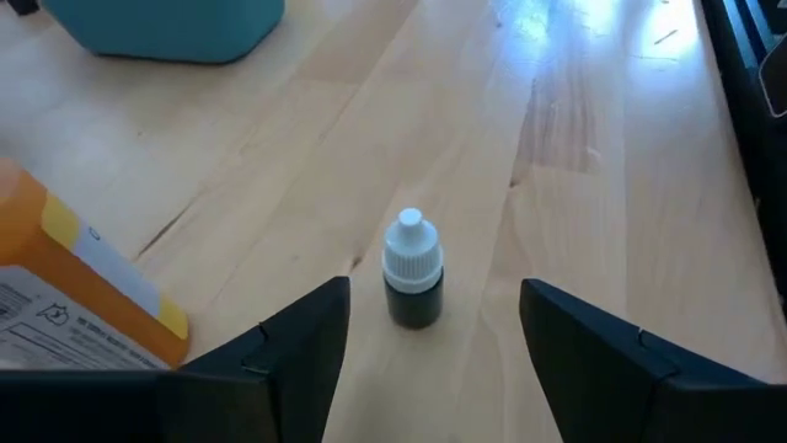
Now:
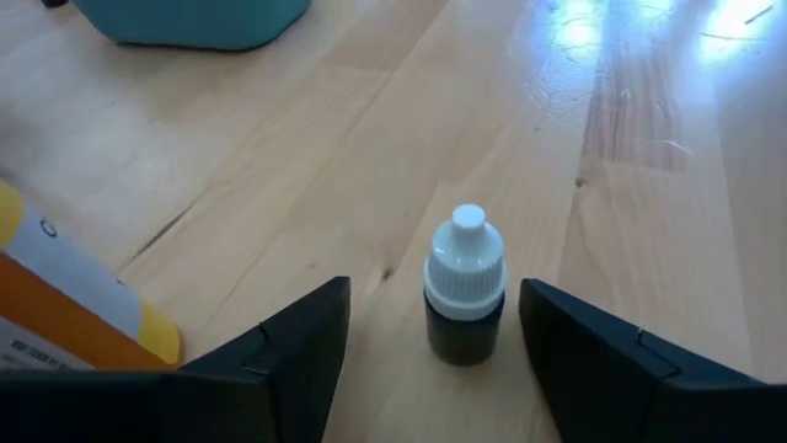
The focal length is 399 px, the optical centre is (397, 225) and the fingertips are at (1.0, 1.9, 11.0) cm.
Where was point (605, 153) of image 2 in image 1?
[534, 158]
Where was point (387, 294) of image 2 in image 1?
[357, 277]
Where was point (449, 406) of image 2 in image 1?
[407, 362]
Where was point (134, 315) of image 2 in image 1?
[156, 301]
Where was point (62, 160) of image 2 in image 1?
[59, 168]
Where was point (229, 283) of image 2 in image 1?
[225, 274]
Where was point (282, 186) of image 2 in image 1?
[266, 189]
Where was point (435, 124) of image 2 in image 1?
[397, 134]
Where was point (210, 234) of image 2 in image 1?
[207, 232]
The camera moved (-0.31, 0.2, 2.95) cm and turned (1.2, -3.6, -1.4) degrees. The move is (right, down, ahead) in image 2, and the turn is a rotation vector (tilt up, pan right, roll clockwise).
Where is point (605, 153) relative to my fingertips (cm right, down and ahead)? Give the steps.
In image 1: (534, 158)
Lens distortion: small
Corrected for the turn = (534, 158) rotated by (-1.2, 3.6, 1.4) degrees = (564, 169)
Shift in x = 564 - 605 = -41 px
Pixels from centre = 564 - 397 = 167 px
Depth = (focal length * move right - pixels from centre * move ahead) / shift = (399 * (-0.31) - 167 * 2.95) / (-41) = (-123.69 - 492.65) / (-41) = -616.34 / (-41) = 15.0 cm
Right of the camera = (x - centre x) * depth / focal length = (605 - 397) * 15.0 / 399 = 7.8 cm
Down from the camera = (y - centre y) * depth / focal length = (153 - 225) * 15.0 / 399 = -2.7 cm
From the fingertips = (right, down, depth) - fingertips = (7.8, -2.7, 15.0) - (1.0, 1.9, 11.0) = (6.8, -4.6, 4.0) cm
Between the fingers? no
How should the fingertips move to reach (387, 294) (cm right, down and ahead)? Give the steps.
In image 1: (357, 277)
Lens distortion: small
Corrected for the turn = (357, 277) rotated by (-1.2, 3.6, 1.4) degrees = (381, 285)
Shift in y = 285 - 294 = -9 px, too small to triangulate
Depth by eye ≈ 12.0 cm
Right of the camera = (x - centre x) * depth / focal length = (387 - 397) * 12.0 / 399 = -0.3 cm
Down from the camera = (y - centre y) * depth / focal length = (294 - 225) * 12.0 / 399 = 2.1 cm
From the fingertips = (right, down, depth) - fingertips = (-0.3, 2.1, 12.0) - (1.0, 1.9, 11.0) = (-1.3, 0.2, 1.0) cm
Between the fingers? maybe
